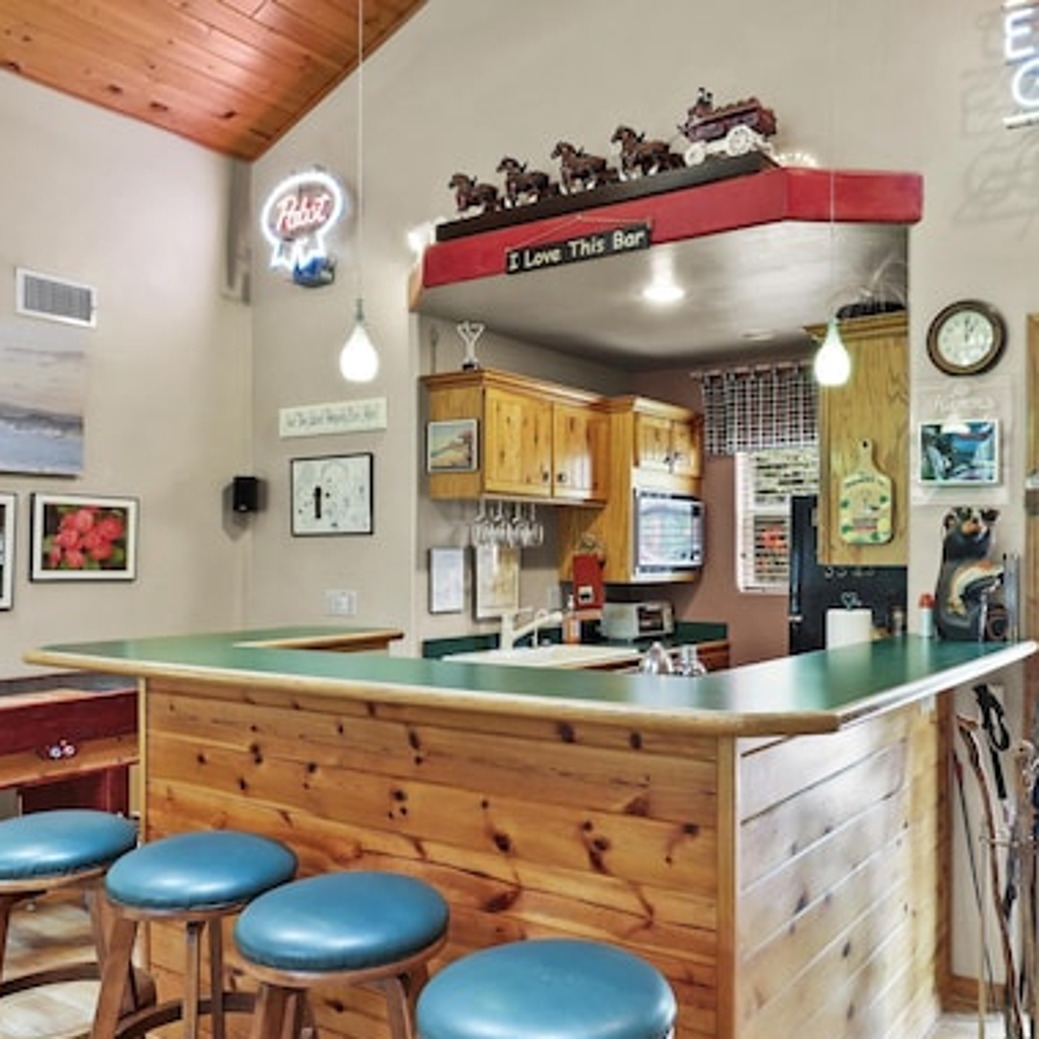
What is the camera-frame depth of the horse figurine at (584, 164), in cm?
397.7
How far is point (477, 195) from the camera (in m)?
4.242
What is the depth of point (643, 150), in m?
3.793
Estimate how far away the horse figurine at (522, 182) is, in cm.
410.9
